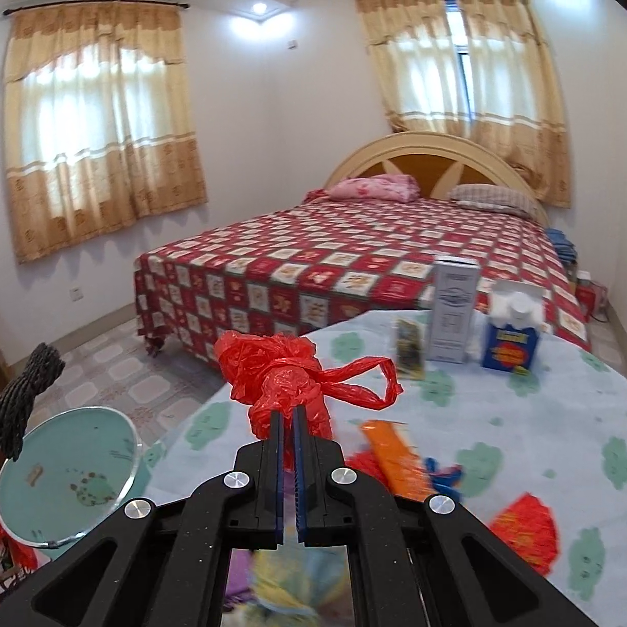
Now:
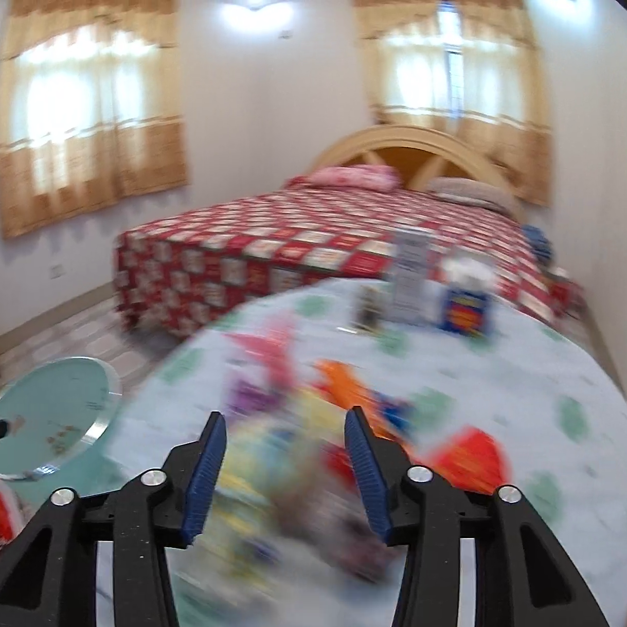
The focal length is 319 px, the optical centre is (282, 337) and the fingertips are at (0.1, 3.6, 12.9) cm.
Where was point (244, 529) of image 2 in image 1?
out of view
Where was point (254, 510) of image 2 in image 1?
[297, 620]
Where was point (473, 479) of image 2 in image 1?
[526, 553]
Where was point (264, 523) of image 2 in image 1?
out of view
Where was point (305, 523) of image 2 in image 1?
[348, 612]
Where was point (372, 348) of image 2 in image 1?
[414, 396]
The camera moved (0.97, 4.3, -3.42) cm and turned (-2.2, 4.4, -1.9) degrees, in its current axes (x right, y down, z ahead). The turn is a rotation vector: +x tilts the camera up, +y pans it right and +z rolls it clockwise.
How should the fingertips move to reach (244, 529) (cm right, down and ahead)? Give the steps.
In image 1: out of view, so can't triangulate
Estimated depth ≈ 14.0 cm
Right of the camera ≈ -1.9 cm
Down from the camera ≈ 9.8 cm
Offset = (right, down, depth) − fingertips = (-1.9, 9.8, 14.0) − (0.1, 3.6, 12.9) = (-2.0, 6.2, 1.1) cm
Between the fingers? no
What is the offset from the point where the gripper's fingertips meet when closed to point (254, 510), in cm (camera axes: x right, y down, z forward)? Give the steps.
In image 1: (297, 620)
Lens distortion: too large to triangulate
Estimated depth ≈ 14.6 cm
Right of the camera ≈ -1.4 cm
Down from the camera ≈ 8.9 cm
Offset = (right, down, depth) − fingertips = (-1.4, 8.9, 14.6) − (0.1, 3.6, 12.9) = (-1.5, 5.3, 1.7) cm
Between the fingers? no
